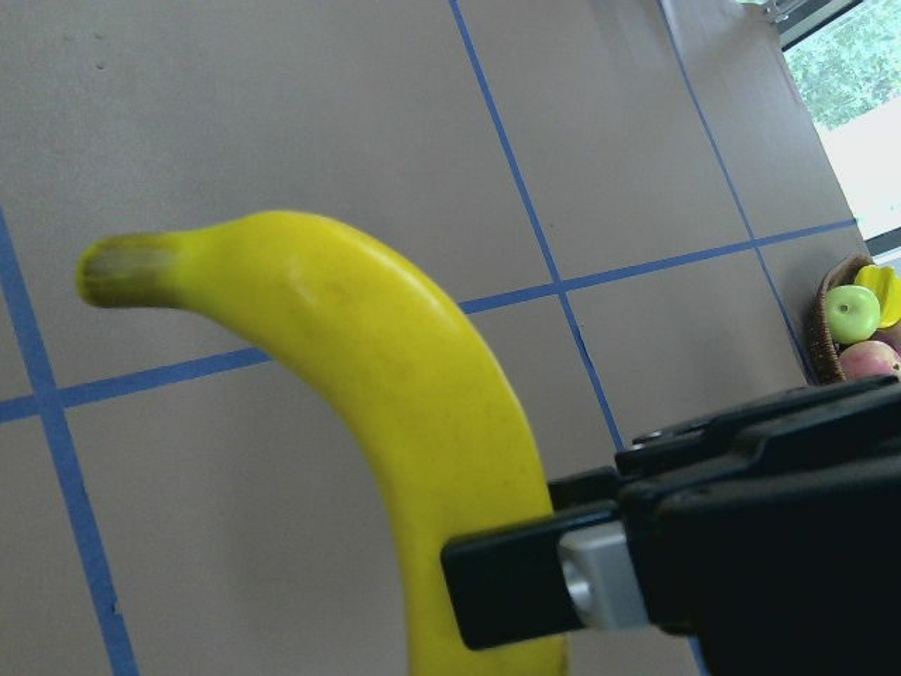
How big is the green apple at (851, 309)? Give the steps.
True size ~ 7.0 cm
Endpoints: (847, 285), (858, 341)
Apparent size = sqrt((858 - 847)**2 + (341 - 285)**2) = 57 px
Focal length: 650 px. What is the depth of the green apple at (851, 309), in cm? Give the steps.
Depth = focal length * true size / apparent size = 650 * 7.0 / 57 = 79.8 cm
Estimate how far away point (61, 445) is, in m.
0.312
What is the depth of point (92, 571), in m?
0.305
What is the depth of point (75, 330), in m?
0.330
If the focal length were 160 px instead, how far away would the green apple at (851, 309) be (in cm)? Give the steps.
Depth = focal length * true size / apparent size = 160 * 7.0 / 57 = 19.6 cm
